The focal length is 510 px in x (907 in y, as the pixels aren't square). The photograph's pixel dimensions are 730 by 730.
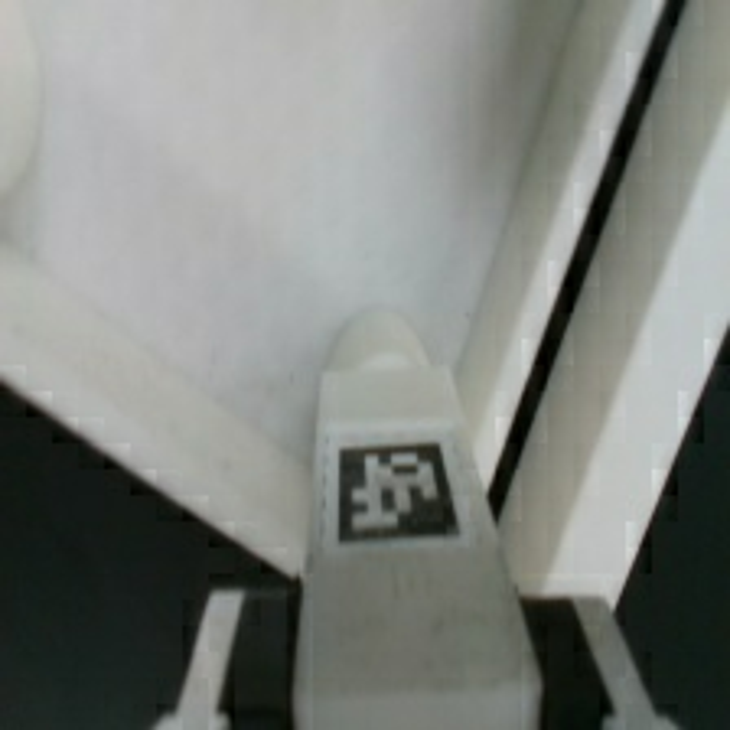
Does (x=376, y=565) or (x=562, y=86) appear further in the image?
(x=562, y=86)

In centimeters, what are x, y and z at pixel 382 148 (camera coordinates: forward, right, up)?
(13.7, 0.3, 3.2)

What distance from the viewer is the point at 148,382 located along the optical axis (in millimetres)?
132

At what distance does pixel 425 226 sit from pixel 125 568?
10.7 centimetres

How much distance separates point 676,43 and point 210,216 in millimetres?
126

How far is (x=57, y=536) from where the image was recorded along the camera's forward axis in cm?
15.4

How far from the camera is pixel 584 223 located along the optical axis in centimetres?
14.8

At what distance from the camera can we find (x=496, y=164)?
139mm

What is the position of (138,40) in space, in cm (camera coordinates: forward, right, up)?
(12.9, -5.8, 4.5)

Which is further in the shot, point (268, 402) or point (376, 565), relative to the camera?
point (268, 402)

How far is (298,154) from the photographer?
0.447ft

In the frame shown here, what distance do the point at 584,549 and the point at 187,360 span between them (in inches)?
4.35

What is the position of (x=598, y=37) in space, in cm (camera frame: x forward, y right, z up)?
(12.0, 5.3, 4.2)

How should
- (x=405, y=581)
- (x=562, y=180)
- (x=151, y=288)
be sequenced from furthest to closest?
(x=151, y=288) > (x=562, y=180) > (x=405, y=581)

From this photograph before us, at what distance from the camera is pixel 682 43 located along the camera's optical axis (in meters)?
0.134

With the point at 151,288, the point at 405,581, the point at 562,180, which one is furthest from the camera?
the point at 151,288

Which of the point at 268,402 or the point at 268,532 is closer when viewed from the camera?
the point at 268,532

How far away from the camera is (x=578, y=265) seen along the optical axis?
15.0cm

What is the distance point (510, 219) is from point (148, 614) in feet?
0.419

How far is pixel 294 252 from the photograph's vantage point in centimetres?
14.1

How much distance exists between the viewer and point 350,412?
0.097 metres

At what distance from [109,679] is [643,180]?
179mm

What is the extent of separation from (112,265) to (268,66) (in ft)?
0.169
